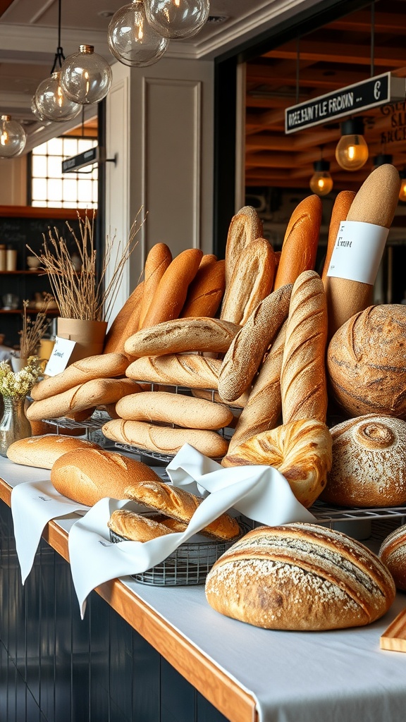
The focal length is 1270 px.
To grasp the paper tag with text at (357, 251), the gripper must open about 0.12 m.
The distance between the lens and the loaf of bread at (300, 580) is 1.87 m.
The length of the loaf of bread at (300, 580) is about 0.28 m.
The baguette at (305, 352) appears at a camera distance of 2.45 m.
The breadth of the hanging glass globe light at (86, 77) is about 0.20 m.
